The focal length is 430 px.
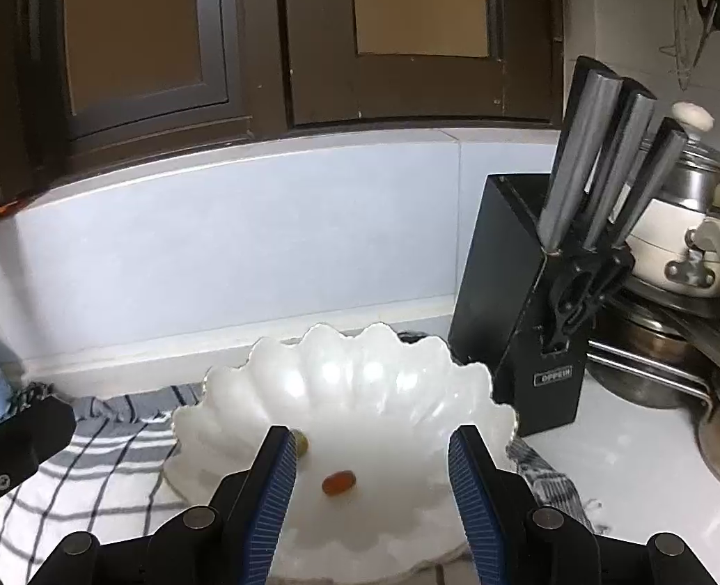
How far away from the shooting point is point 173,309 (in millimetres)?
460

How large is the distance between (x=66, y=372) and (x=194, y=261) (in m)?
0.235

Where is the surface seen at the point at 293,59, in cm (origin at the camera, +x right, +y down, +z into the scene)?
(-7.5, -25.9, 42.3)

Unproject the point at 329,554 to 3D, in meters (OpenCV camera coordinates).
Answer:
(-0.025, 0.194, 0.278)

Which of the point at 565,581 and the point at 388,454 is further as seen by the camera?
the point at 388,454

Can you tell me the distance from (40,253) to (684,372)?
70.5 centimetres

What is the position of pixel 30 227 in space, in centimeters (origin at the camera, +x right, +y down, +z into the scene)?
(-36.9, -8.0, 37.4)

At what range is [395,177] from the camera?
0.442m

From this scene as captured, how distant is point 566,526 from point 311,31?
1.607 feet

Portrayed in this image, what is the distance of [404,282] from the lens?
50.3 cm

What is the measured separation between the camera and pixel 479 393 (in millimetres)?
363

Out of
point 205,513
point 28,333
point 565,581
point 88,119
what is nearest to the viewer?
point 565,581

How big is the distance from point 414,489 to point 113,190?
409 mm

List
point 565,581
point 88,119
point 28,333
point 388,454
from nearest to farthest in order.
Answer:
point 565,581 < point 388,454 < point 28,333 < point 88,119

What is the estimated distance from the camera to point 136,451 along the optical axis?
0.385 m

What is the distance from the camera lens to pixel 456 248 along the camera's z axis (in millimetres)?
495

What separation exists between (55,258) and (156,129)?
0.693 feet

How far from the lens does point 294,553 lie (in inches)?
10.93

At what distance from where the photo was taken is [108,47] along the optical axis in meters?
0.435

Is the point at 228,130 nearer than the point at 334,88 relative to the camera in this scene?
No

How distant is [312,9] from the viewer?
1.311 feet

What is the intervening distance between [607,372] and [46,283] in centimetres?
65.6

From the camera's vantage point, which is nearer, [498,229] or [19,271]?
[498,229]
